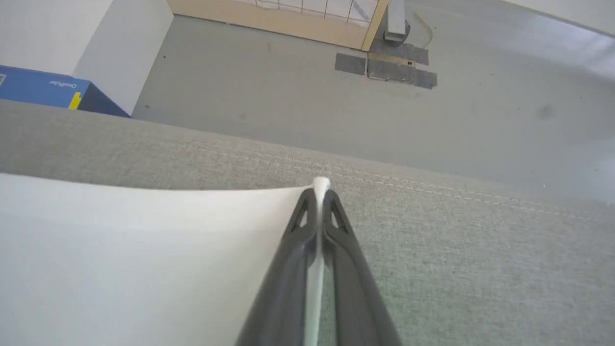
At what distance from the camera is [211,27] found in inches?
22.65

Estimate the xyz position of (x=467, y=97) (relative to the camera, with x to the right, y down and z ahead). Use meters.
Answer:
(0.385, -0.182, 0.571)

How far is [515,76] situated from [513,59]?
57 millimetres

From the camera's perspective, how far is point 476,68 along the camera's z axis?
0.602m

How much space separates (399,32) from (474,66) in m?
0.246

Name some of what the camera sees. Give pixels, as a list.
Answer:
- garment (142, 252)

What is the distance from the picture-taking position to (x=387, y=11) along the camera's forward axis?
529 mm

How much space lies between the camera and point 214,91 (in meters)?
0.526

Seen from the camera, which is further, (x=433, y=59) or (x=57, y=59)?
(x=433, y=59)

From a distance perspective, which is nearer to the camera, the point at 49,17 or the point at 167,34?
the point at 49,17

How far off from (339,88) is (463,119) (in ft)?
0.974

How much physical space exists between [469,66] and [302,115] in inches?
17.92

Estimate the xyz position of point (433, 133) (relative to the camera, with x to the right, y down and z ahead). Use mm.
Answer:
(280, -87, 533)

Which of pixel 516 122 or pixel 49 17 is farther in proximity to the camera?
pixel 516 122

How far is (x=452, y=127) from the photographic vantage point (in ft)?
1.776

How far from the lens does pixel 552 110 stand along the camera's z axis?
584 mm

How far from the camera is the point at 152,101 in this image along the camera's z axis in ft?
1.670

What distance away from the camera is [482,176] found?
0.509 metres
